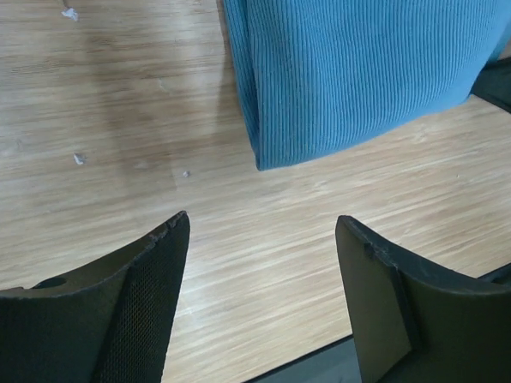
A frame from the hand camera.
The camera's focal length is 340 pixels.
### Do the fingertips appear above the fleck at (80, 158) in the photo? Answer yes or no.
No.

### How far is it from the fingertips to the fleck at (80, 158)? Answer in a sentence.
Distance from the claw tips to the fleck at (80, 158) is estimated at 8.1 centimetres.

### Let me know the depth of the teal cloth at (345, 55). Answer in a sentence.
The depth at the teal cloth is 14.8 centimetres.

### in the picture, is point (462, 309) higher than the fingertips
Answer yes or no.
No.

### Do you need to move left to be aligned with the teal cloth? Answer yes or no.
no

